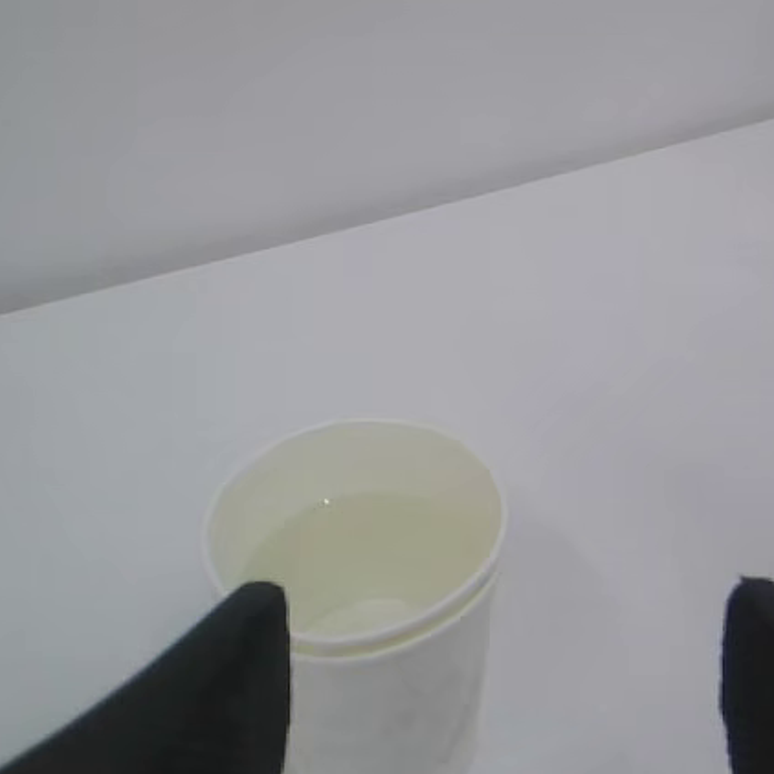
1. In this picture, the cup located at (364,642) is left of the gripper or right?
left
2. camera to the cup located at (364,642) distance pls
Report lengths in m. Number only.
0.181
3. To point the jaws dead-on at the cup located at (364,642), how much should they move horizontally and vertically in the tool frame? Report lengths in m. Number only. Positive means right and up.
-0.028, -0.036
